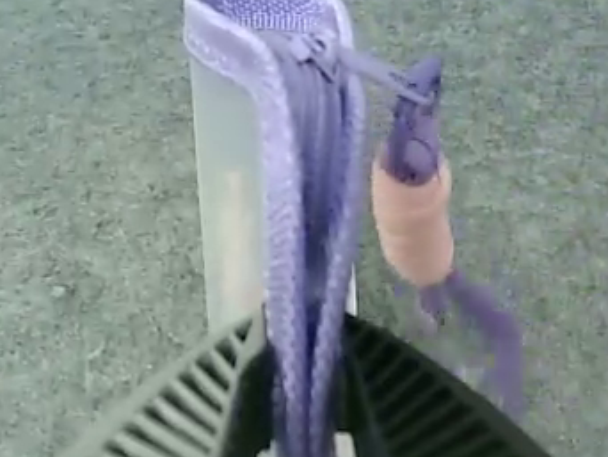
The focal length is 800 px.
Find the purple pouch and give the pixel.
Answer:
(265, 127)

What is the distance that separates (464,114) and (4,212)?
0.229 meters

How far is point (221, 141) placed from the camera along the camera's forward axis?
0.403 metres

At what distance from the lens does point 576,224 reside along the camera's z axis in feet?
1.218

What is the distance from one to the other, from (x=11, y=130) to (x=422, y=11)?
22.8cm

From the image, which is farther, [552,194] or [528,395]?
[552,194]

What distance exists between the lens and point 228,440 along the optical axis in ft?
0.325

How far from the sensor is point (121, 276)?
36.2cm

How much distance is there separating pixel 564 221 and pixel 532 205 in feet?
0.054

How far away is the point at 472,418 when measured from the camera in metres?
0.097

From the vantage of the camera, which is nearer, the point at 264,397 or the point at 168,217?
the point at 264,397

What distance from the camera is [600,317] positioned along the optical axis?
13.63 inches

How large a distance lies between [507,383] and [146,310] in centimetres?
15.7

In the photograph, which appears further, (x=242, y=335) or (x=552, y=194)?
(x=552, y=194)

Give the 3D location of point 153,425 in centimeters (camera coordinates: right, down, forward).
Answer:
(-1.8, 2.4, 9.9)

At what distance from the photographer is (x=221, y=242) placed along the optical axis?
0.371 meters

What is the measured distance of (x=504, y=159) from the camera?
392 millimetres

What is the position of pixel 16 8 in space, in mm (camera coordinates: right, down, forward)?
(-159, -123, 453)
